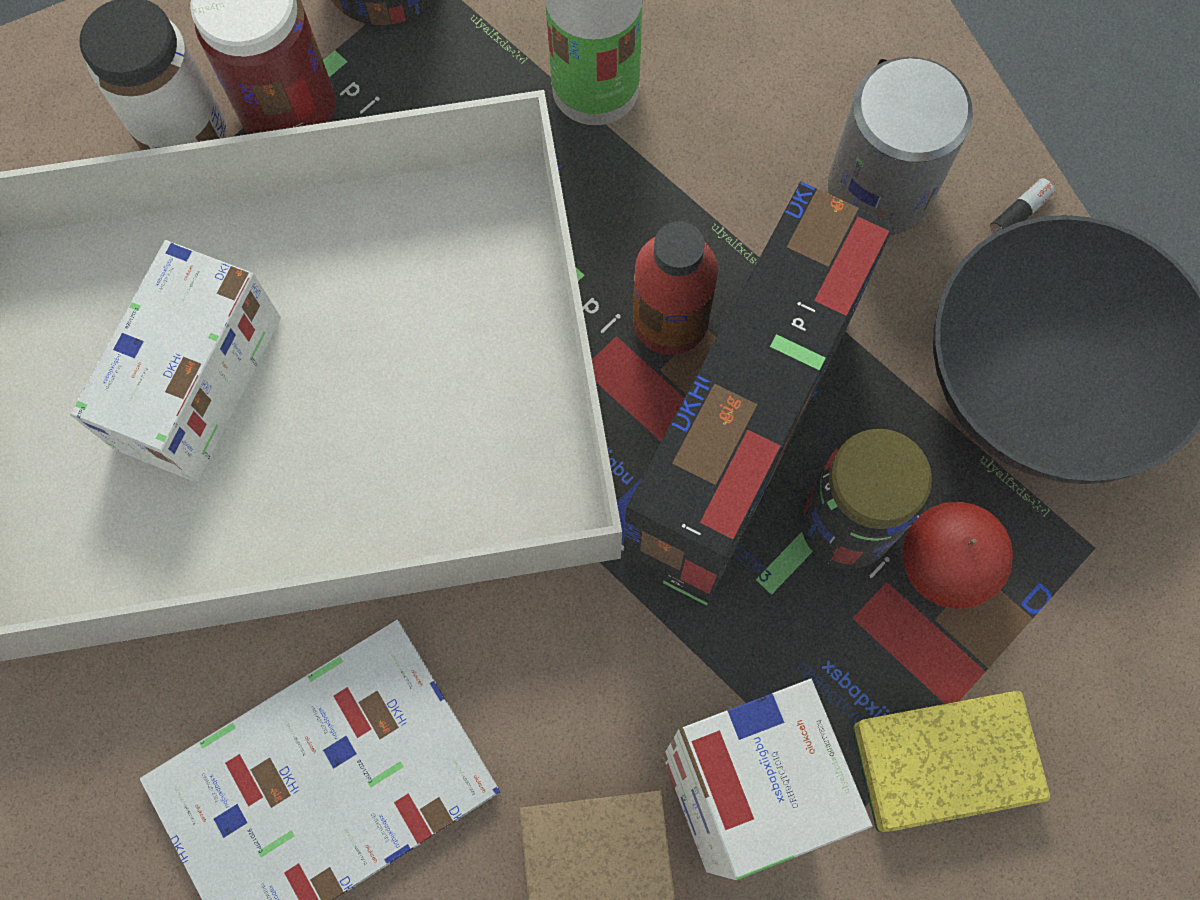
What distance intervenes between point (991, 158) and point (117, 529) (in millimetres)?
646

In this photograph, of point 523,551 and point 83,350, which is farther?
point 83,350

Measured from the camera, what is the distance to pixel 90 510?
859 mm

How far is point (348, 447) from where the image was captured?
87.0 centimetres

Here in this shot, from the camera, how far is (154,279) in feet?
2.71

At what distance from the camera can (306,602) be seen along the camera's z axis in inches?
32.24

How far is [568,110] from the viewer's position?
0.93 metres

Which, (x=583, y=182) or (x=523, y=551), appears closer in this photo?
(x=523, y=551)

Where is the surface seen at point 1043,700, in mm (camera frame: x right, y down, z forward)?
(276, 156, 823)

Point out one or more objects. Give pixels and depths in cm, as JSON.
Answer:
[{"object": "box", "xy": [751, 393], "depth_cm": 72.3}, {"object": "can", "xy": [901, 139], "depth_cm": 81.2}]

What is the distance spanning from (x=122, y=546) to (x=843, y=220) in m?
0.50

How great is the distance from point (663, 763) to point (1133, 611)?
31.3cm

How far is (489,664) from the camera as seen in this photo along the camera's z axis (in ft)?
2.73

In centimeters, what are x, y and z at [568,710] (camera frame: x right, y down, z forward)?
(-2.0, 16.2, 82.3)

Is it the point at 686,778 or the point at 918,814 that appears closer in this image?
the point at 686,778

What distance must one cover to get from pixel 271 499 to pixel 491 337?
0.18 metres

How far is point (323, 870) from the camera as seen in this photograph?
2.572ft

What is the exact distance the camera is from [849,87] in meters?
0.95
